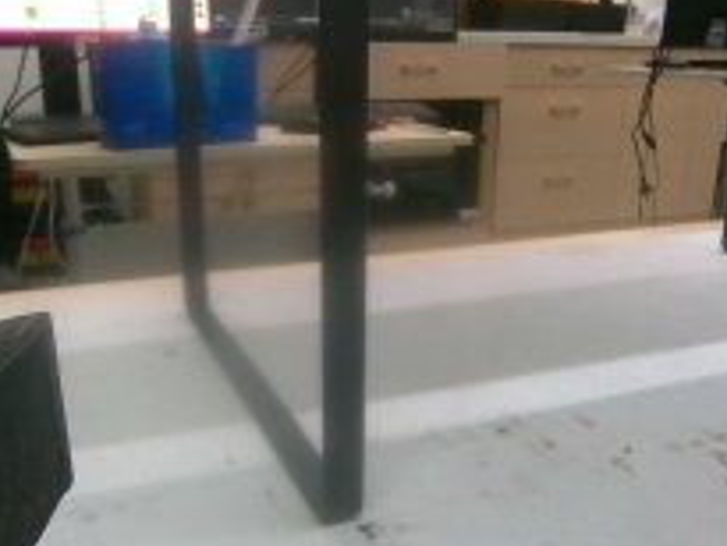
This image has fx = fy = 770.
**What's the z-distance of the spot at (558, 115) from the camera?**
114.5 in.

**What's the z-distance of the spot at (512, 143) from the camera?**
112.7 in.

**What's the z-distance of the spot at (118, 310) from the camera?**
15.3 in.

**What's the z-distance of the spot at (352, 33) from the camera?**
7.1 in.

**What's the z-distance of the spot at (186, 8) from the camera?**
13.7 in.

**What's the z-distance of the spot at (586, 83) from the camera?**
115.2 in.

